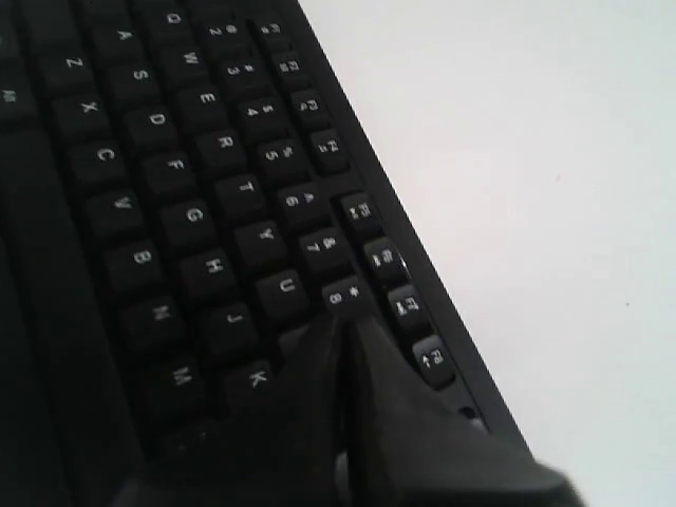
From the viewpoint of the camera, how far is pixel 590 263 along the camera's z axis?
0.24 m

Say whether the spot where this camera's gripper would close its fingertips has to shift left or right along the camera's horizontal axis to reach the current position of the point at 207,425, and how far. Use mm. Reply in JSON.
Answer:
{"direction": "left", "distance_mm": 37}

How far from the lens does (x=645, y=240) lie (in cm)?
26.0

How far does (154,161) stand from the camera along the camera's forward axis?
0.559 feet

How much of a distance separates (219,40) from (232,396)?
130mm

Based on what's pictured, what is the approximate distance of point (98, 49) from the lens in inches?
7.17

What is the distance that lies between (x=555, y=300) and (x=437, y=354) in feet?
0.28

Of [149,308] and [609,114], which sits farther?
[609,114]

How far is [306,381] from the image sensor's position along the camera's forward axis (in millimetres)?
84

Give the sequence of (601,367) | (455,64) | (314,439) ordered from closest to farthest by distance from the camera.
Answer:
(314,439) → (601,367) → (455,64)

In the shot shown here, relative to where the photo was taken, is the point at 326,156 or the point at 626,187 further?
the point at 626,187

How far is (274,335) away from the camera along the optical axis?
0.520ft

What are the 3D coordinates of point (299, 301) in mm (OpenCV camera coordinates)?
(-12, 22, 164)

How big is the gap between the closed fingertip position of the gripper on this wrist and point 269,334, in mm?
45

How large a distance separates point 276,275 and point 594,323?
148 millimetres

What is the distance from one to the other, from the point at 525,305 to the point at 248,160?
13.0 cm

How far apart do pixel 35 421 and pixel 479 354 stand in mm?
133

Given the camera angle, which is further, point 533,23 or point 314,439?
point 533,23

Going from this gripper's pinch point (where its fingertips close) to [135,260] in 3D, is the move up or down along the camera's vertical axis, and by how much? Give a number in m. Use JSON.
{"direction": "up", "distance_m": 0.025}

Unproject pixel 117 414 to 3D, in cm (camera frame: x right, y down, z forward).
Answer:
(-5.8, 4.8, 13.8)

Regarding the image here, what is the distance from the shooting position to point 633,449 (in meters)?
0.21

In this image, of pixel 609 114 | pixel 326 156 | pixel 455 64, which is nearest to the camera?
pixel 326 156

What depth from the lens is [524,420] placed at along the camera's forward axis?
0.20 m

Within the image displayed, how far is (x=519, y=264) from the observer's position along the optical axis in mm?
228

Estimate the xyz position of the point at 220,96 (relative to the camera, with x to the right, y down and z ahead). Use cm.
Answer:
(-4.2, -4.9, 18.8)

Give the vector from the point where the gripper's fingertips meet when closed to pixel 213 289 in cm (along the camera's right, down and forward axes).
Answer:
(-3.9, -1.6, 3.8)

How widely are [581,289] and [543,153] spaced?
0.07 m
